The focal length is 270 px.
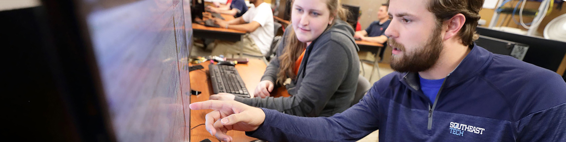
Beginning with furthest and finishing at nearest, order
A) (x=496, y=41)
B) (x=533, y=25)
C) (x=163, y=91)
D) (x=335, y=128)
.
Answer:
(x=533, y=25) → (x=496, y=41) → (x=335, y=128) → (x=163, y=91)

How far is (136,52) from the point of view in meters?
0.21

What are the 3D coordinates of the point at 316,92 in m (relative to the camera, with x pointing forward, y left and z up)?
(1.06, -0.13, -0.08)

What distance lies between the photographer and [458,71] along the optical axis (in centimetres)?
80

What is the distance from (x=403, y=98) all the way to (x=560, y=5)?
254 cm

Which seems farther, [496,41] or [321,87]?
[496,41]

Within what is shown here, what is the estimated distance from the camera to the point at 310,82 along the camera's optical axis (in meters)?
1.08

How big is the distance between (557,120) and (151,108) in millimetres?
933

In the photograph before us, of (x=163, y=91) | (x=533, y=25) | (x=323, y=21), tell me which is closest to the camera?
(x=163, y=91)

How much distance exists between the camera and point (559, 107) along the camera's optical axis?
68 centimetres

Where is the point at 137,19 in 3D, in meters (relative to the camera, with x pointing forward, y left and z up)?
(0.23, 0.12, 0.04)

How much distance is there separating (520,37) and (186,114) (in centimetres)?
169

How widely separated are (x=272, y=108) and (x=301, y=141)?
247 mm

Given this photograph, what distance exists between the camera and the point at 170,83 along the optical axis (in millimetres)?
371

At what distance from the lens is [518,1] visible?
2525mm

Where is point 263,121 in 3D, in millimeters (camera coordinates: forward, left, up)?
(811, 59, -152)

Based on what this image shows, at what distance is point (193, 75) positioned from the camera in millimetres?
1373

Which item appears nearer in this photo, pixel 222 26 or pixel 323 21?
pixel 323 21

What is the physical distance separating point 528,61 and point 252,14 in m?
2.30

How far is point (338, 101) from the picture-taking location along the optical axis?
1.23 meters

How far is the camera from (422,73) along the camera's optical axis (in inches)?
36.2

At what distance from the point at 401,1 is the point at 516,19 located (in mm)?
2830
